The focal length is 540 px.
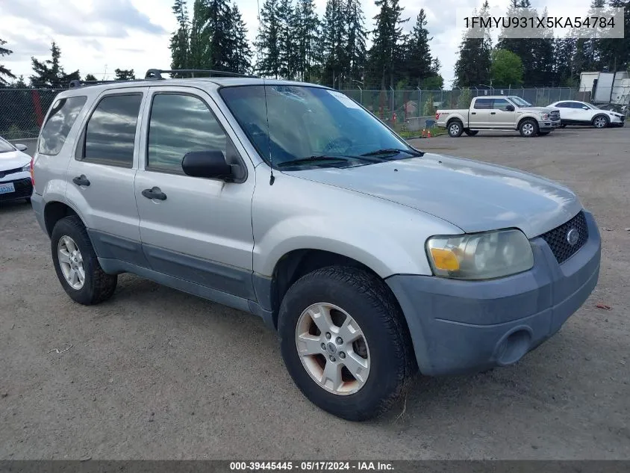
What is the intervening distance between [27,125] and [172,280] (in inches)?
590

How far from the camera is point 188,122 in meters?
3.71

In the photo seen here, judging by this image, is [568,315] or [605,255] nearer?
[568,315]

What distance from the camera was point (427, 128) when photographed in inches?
1159

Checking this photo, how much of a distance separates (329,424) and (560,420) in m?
1.25

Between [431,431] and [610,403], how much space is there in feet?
3.54

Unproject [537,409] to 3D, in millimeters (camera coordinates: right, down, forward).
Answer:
(1250, 972, 3034)

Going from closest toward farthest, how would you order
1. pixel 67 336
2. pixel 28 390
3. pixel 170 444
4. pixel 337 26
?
pixel 170 444, pixel 28 390, pixel 67 336, pixel 337 26

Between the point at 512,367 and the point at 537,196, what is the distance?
1147 mm

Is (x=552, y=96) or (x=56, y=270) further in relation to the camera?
(x=552, y=96)

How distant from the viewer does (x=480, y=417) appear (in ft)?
9.84

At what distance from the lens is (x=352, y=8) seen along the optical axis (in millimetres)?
78123

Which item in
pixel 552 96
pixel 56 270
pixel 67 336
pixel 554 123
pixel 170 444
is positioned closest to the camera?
pixel 170 444

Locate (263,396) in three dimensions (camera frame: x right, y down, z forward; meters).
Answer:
(-0.32, 0.97, 3.28)

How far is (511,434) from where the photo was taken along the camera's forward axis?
2.83 m

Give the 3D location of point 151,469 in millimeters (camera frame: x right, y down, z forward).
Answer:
(-804, 1143, 2655)

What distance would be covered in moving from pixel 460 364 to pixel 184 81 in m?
2.68

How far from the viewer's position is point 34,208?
200 inches

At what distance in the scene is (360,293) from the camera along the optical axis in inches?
107

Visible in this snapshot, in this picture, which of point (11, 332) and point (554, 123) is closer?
point (11, 332)

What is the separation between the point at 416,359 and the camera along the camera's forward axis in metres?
2.66

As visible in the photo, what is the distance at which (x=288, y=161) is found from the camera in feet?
11.0

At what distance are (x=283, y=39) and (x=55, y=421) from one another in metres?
41.0
